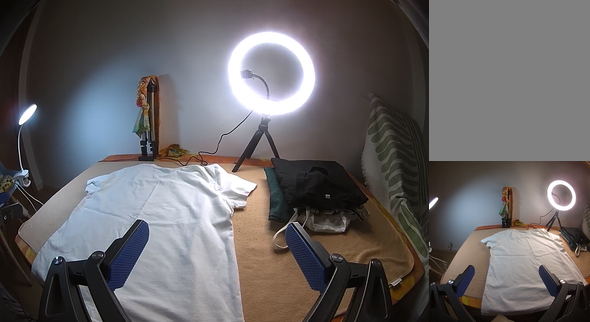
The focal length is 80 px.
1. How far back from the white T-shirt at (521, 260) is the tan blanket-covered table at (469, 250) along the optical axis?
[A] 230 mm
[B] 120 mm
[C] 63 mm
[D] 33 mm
[C] 63 mm
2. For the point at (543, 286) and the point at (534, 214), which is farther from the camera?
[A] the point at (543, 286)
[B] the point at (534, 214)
[B] the point at (534, 214)
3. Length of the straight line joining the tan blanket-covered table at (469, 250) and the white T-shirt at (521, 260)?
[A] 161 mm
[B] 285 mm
[B] 285 mm
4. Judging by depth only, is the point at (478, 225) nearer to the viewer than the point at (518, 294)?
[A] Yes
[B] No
[B] No
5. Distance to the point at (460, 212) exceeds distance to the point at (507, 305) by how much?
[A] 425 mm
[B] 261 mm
[A] 425 mm
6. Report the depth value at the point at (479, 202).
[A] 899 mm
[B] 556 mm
[B] 556 mm
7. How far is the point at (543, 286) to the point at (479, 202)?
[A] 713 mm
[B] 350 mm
[A] 713 mm
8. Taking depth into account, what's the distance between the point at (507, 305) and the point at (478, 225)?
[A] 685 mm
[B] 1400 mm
[A] 685 mm
